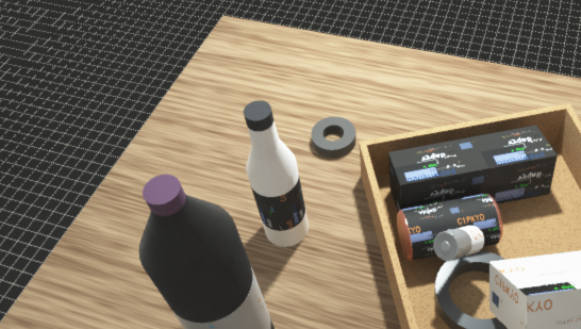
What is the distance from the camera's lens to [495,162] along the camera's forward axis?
0.732 metres

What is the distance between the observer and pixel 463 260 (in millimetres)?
711

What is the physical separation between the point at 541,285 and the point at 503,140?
0.797 ft

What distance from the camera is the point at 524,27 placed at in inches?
90.95

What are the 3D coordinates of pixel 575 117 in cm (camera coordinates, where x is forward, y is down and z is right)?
(76.9, -6.4, 38.8)

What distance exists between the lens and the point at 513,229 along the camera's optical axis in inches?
29.74

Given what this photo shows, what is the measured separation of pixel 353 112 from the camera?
93.1 centimetres

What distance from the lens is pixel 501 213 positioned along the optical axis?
2.537 feet

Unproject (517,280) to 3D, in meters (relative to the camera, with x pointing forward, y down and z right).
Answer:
(0.595, 0.122, 0.239)

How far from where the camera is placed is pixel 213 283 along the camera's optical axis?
0.521 metres

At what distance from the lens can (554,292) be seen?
0.563 metres

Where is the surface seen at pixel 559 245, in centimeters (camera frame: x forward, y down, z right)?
(73.1, 10.5, 34.9)

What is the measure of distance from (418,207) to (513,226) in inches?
5.55

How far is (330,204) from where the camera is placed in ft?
2.704
